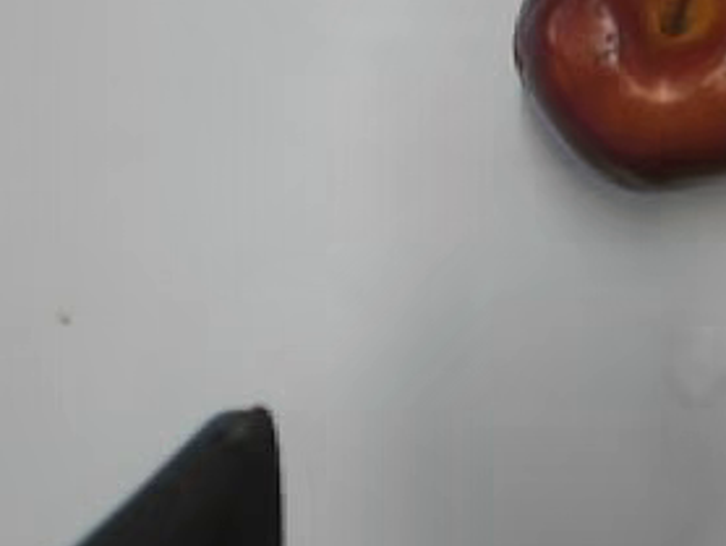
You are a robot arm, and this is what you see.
How much distance lies between the spot at pixel [348, 510] and the spot at pixel [202, 390], point to point? In mm, please.
Answer:
52
How far is the spot at pixel [314, 37] away from the spot at pixel [168, 163]? In mm, please.
Answer:
55
What's the z-distance of the spot at pixel [348, 510] from the camera? In mm, please.
Answer:
359
What's the camera depth reading for the spot at pixel [218, 173]? In mm, please.
Answer:
369
what is distance of the spot at pixel [202, 390] to the camera
In mm, please.
Answer:
366
How far into the scene is the spot at pixel [24, 542], counting from the camera? In mm, please.
Answer:
368
